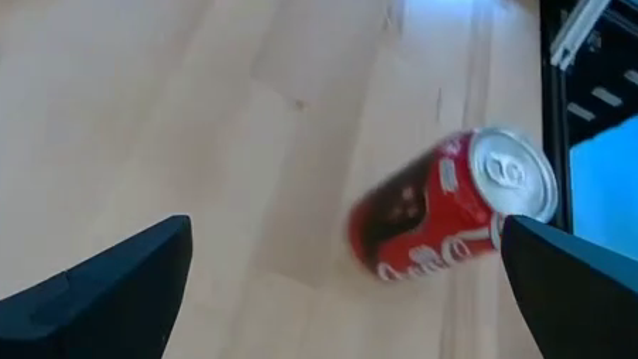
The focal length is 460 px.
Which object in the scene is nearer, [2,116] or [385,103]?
[2,116]

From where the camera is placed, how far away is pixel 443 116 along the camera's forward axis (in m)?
0.406

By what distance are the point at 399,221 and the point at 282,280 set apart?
0.275 ft

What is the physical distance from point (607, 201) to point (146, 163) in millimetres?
1968

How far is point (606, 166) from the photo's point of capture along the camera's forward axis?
1.906 metres

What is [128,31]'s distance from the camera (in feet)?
1.016

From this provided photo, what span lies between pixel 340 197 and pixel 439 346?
12.1 centimetres

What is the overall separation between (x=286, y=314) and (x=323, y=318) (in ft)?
0.081

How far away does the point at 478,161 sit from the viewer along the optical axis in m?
0.225

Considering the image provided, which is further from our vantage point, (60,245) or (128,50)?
(128,50)

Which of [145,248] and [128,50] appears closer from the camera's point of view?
[145,248]

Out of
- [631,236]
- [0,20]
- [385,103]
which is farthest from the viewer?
[631,236]

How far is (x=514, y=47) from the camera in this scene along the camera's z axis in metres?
0.492

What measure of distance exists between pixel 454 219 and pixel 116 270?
18.6 centimetres

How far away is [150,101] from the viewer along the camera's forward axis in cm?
29.8

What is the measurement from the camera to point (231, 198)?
0.972ft

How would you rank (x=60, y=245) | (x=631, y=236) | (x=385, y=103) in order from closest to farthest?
(x=60, y=245) → (x=385, y=103) → (x=631, y=236)

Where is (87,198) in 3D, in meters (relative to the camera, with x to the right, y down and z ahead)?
(-0.135, 0.011, 0.260)

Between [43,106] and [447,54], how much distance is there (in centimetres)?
34.9

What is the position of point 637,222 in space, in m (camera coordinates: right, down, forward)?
(1.245, 0.167, 1.843)

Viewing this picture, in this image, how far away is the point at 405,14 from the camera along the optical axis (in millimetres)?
438

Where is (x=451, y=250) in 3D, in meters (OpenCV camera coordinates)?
(0.070, 0.037, 0.247)

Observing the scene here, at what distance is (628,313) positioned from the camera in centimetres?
7.2
